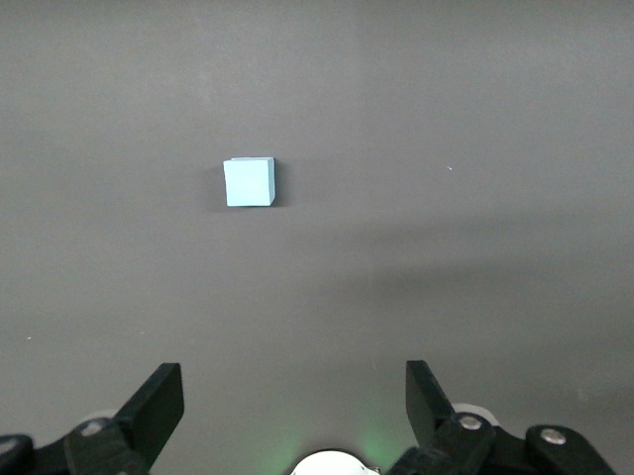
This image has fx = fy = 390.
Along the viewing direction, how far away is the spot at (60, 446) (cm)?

About 10.7 centimeters.

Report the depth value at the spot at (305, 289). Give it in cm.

About 61.1 centimeters.

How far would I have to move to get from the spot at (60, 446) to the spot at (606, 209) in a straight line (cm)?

About 70.1 centimeters.

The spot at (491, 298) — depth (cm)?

About 61.6 centimeters.

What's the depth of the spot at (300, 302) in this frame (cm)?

About 61.7 centimeters.

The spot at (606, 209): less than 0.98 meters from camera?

Yes.

